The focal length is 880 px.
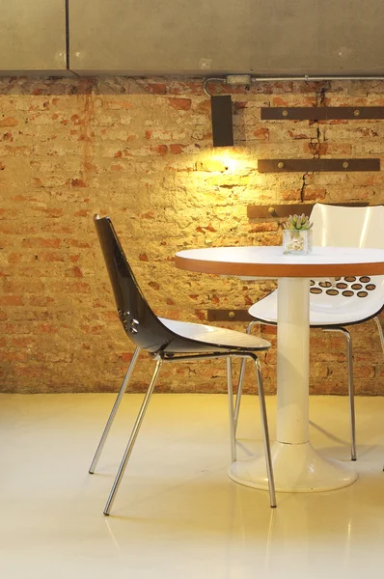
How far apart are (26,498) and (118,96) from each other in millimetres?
2388

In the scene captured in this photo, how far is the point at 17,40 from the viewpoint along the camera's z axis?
4.41m

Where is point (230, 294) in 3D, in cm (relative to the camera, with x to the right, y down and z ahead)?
(20, 3, 470)

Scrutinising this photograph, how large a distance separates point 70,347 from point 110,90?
139cm

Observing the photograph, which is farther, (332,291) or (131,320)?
(332,291)

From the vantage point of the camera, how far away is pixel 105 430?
10.7ft

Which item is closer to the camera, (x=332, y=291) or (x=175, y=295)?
(x=332, y=291)

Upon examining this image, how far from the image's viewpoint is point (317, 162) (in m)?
4.61

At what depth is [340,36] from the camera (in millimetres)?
4332

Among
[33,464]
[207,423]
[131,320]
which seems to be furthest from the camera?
[207,423]

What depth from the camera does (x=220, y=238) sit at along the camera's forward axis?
15.4ft

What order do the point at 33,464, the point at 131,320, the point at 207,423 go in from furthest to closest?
the point at 207,423 → the point at 33,464 → the point at 131,320

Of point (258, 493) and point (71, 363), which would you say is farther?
point (71, 363)

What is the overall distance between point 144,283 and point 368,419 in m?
1.38

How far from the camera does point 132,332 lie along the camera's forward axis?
9.47 ft

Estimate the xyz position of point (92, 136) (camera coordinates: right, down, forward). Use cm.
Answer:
(-53, -81, 466)

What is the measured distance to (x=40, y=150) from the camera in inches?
184

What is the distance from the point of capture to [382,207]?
3990mm

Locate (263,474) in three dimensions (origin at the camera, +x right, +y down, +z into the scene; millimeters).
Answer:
(257, 661, 3135)

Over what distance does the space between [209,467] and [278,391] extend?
449mm

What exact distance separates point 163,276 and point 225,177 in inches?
24.6

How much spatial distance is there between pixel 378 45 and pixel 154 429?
2.16m

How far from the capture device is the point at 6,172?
4676 mm
